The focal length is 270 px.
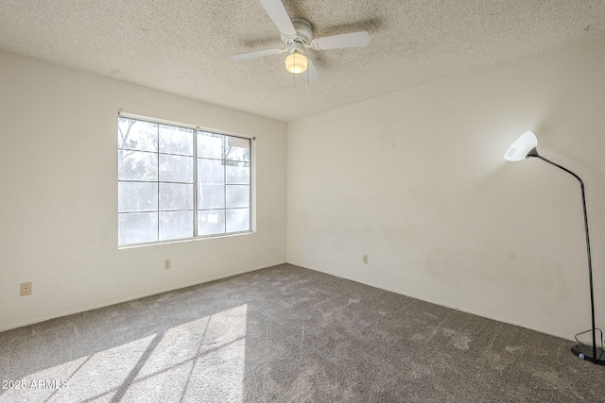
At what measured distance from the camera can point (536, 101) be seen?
8.12ft

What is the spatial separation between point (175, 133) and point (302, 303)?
107 inches

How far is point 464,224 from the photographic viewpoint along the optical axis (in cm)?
291

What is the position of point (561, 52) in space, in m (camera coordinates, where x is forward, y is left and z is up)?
(2.36, -2.22, 1.28)

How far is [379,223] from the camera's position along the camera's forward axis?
362 cm

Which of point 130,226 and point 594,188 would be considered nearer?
point 594,188

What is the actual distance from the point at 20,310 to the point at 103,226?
38.2 inches

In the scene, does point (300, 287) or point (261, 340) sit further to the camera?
point (300, 287)

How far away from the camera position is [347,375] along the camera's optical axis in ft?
6.14

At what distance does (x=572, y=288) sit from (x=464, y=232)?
0.91 metres

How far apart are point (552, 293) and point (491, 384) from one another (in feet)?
4.03

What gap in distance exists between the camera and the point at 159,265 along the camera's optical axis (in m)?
3.39

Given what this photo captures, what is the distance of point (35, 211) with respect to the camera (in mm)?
2602

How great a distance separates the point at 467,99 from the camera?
2869 mm

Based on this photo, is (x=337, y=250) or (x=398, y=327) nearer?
(x=398, y=327)

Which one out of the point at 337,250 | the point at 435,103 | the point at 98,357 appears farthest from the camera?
the point at 337,250

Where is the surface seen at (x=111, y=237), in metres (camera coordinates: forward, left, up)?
(3.04, 2.12, -0.40)

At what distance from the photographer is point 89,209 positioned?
2.89 metres

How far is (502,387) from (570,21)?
263 centimetres

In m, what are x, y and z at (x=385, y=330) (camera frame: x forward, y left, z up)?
(2.48, -0.75, -1.17)

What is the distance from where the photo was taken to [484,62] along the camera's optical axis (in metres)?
2.64

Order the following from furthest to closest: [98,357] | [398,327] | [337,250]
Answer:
[337,250] > [398,327] > [98,357]

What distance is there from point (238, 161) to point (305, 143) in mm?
1126
